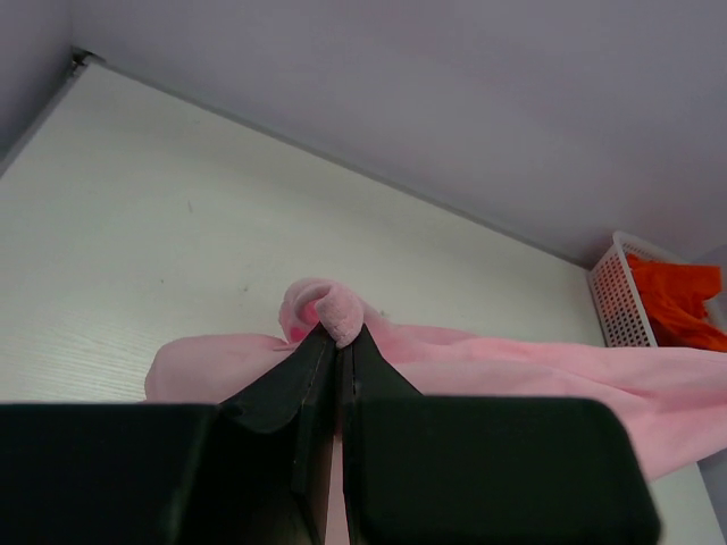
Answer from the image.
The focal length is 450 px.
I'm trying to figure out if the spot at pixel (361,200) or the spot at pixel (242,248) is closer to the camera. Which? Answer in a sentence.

The spot at pixel (242,248) is nearer.

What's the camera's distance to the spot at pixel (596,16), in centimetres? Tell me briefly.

Close to 55.3 centimetres.

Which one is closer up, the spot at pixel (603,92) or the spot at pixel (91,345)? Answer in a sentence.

I'd say the spot at pixel (91,345).

